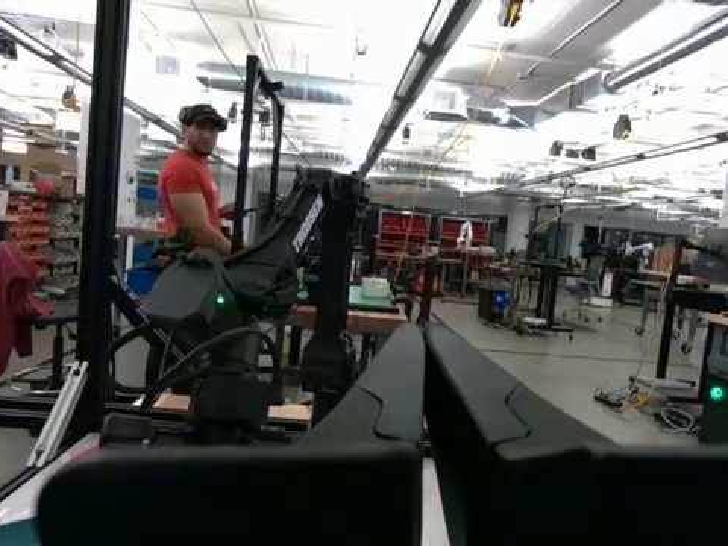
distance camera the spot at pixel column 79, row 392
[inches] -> About 28.9 inches.
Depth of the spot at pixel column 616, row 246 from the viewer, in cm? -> Approximately 555.1 centimetres.
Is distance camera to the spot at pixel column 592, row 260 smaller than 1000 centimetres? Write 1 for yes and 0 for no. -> 1
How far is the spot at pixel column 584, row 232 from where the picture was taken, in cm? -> It's roughly 555.4 centimetres from the lens.
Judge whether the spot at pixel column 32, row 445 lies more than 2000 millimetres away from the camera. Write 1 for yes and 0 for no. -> 0
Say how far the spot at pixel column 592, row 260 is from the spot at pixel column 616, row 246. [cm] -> Best guess: 34.3 centimetres.
